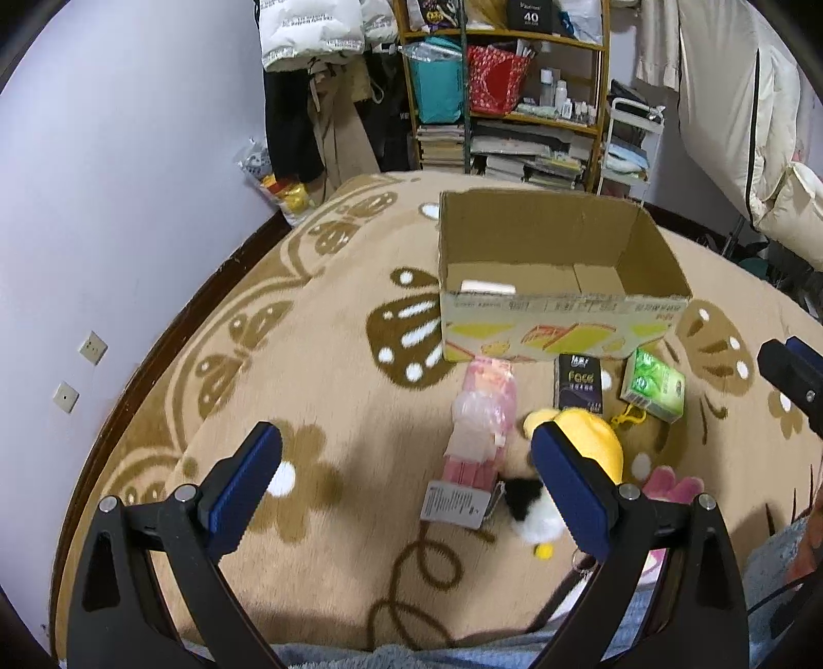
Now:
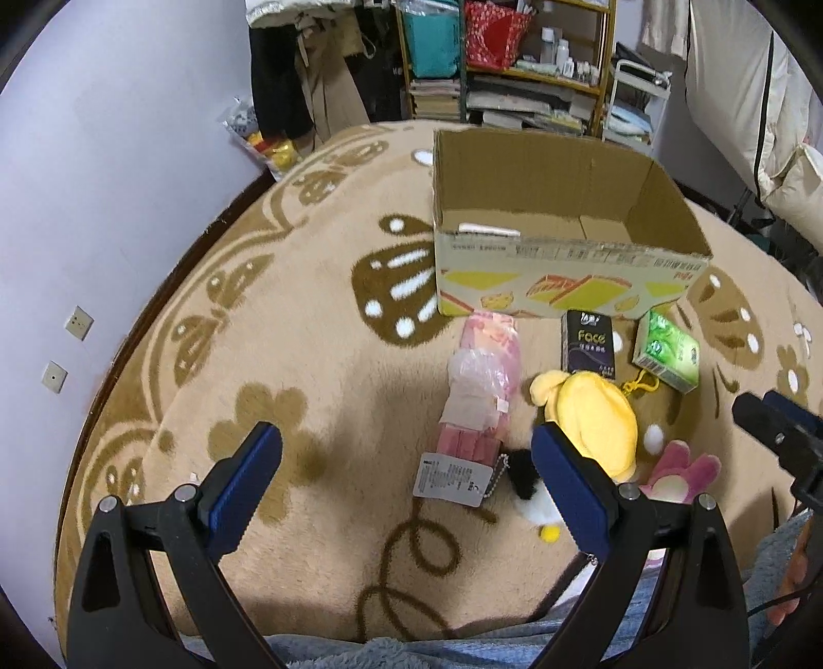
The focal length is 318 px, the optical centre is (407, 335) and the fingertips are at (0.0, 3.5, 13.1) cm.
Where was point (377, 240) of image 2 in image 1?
[388, 292]
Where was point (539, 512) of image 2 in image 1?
[533, 533]
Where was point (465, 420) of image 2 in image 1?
[467, 453]
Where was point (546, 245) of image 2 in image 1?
[535, 300]
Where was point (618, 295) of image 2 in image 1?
[604, 338]
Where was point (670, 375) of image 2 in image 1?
[656, 407]
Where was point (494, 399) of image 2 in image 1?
[492, 435]
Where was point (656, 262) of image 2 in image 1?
[637, 307]
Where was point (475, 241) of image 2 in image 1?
[474, 300]
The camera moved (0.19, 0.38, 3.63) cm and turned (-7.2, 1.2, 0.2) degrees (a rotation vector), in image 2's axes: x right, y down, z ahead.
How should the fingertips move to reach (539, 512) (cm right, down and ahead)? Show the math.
Match in image 1: (533, 533)
Lens distortion: too large to triangulate
Estimated depth ≈ 19.1 cm
Right of the camera ≈ 9.7 cm
Down from the camera ≈ 13.0 cm
Offset = (right, down, depth) - fingertips = (9.7, 13.0, 19.1) - (0.0, 3.5, 13.1) = (9.7, 9.5, 6.0) cm
Between the fingers? no
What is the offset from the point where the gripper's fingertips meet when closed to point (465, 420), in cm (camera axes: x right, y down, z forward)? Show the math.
Match in image 1: (467, 453)
Lens distortion: too large to triangulate
Estimated depth ≈ 21.8 cm
Right of the camera ≈ 4.2 cm
Down from the camera ≈ 6.1 cm
Offset = (right, down, depth) - fingertips = (4.2, 6.1, 21.8) - (0.0, 3.5, 13.1) = (4.2, 2.6, 8.7) cm
Between the fingers? no
